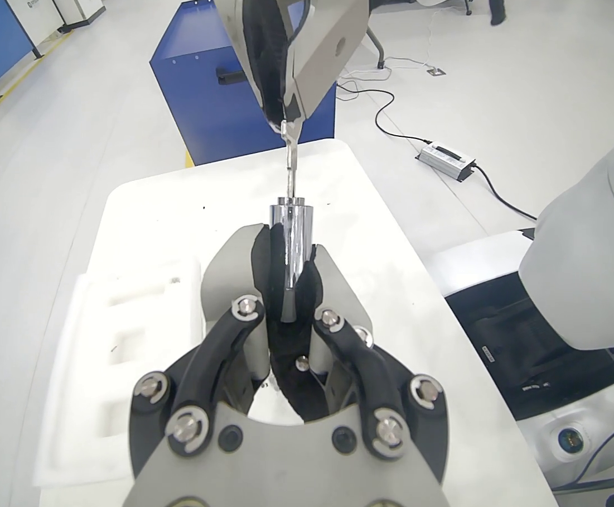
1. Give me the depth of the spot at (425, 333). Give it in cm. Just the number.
38.9
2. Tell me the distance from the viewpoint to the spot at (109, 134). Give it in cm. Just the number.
189.2
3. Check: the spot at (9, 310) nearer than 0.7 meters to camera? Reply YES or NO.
NO
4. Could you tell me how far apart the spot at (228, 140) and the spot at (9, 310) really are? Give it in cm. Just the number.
137.6
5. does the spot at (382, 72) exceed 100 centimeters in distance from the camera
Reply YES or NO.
YES
